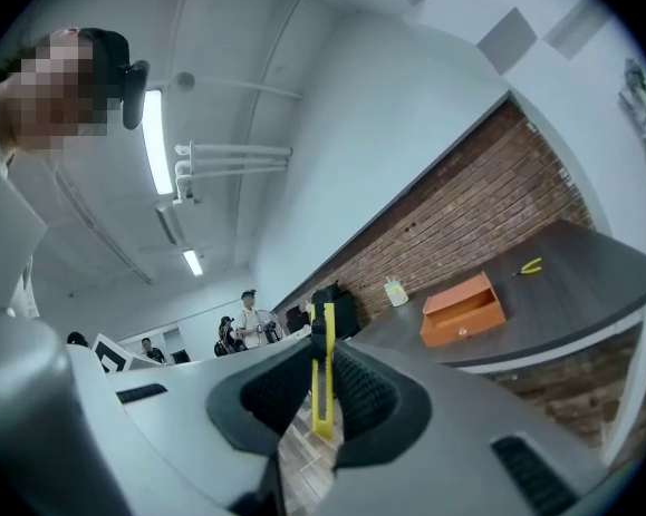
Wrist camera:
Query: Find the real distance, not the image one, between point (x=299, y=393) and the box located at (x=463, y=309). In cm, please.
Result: 61
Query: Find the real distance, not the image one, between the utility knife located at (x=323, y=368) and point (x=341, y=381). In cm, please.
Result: 2
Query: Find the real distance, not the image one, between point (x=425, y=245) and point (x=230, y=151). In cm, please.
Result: 214
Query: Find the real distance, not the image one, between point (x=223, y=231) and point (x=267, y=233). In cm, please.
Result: 105
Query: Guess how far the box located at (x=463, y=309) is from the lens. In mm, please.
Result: 449
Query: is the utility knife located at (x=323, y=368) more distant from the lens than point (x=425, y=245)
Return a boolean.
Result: False
